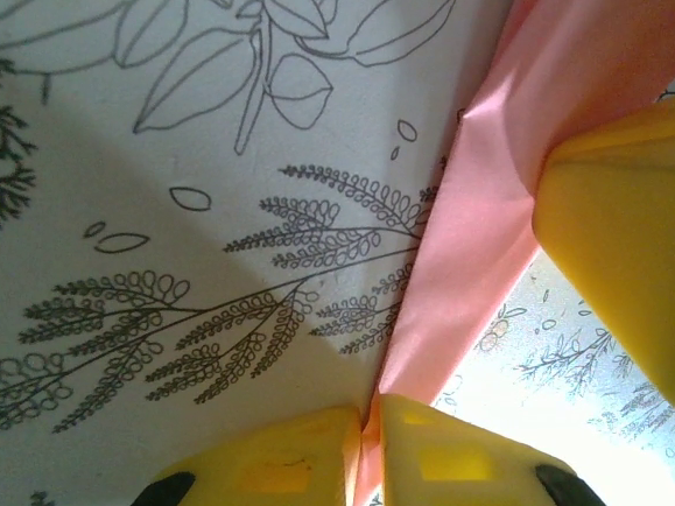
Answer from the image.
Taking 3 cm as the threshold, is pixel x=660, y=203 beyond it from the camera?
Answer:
yes
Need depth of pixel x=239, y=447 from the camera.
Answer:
About 7.4 cm.
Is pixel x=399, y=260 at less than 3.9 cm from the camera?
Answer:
no
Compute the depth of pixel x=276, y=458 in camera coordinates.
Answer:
About 7.2 cm.
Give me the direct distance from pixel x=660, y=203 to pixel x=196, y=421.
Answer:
Close to 7.5 cm.
